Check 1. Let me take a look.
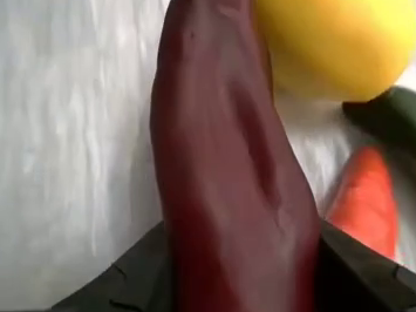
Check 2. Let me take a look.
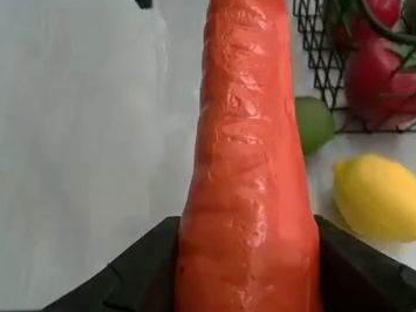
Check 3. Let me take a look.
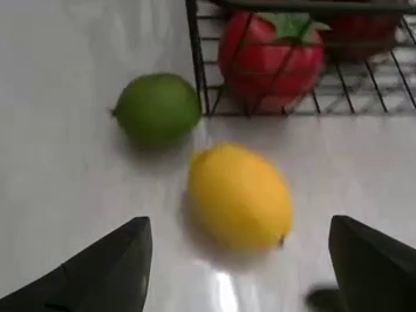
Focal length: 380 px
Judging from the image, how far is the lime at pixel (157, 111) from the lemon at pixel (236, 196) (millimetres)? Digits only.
75
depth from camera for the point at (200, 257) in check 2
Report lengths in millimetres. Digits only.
83
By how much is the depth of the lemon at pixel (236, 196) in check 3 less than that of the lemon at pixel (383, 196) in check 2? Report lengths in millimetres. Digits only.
37
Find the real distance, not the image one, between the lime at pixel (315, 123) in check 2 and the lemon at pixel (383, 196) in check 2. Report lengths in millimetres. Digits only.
71
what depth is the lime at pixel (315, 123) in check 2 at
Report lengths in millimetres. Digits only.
282
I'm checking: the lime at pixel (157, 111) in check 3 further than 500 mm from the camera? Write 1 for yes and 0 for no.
0
